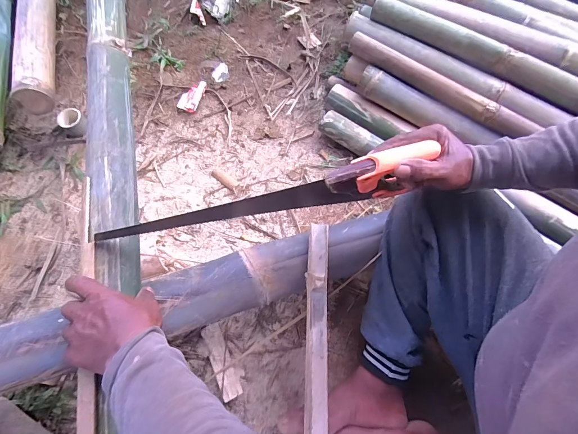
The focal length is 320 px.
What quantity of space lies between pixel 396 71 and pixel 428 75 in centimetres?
6.7

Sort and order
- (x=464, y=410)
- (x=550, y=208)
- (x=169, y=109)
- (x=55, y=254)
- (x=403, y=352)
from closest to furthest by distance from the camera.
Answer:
(x=403, y=352) → (x=464, y=410) → (x=550, y=208) → (x=55, y=254) → (x=169, y=109)

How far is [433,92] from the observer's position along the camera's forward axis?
2.256ft

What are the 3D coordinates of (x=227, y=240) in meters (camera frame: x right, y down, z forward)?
(-0.133, 0.051, 0.696)

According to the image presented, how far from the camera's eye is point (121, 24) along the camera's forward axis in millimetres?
607

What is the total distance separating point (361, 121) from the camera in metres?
0.74

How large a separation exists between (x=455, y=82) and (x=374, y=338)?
0.54 meters

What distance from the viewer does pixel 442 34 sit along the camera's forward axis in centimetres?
68.5

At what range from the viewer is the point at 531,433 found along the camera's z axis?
0.19 meters

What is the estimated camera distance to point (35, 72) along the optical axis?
668 millimetres

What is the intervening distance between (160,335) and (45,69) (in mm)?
673

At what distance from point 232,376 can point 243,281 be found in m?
0.20

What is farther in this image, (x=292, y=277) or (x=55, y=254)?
(x=55, y=254)

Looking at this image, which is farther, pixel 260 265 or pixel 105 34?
pixel 105 34

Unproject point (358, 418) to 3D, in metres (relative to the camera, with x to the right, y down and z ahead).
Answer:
(0.112, 0.326, 0.520)

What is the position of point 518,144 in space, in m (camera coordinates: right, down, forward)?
(0.280, -0.089, 0.393)

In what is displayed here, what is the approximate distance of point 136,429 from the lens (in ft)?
0.82

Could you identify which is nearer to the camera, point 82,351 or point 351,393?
point 82,351

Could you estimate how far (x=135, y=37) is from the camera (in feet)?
3.10

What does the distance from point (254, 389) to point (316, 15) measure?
39.59 inches

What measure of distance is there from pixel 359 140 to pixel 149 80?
0.60 m

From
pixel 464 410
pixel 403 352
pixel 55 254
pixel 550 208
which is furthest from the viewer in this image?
pixel 55 254

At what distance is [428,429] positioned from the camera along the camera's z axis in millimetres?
531
